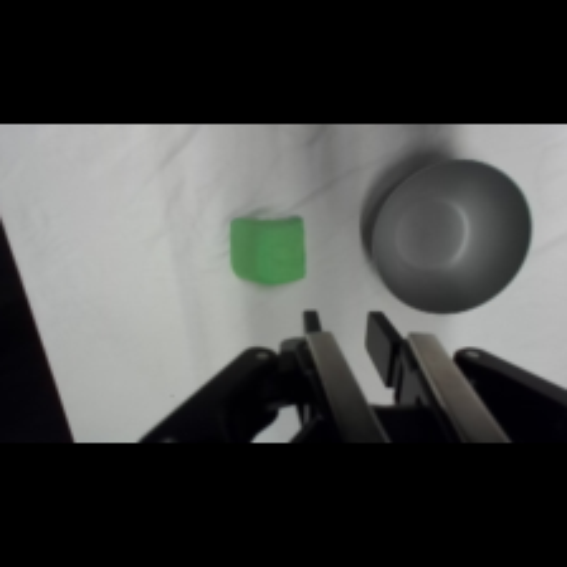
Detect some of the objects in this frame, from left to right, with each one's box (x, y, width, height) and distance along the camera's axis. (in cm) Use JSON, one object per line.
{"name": "green block", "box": [230, 218, 76, 68], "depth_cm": 37.8}
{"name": "gray bowl", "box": [372, 159, 160, 155], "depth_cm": 40.2}

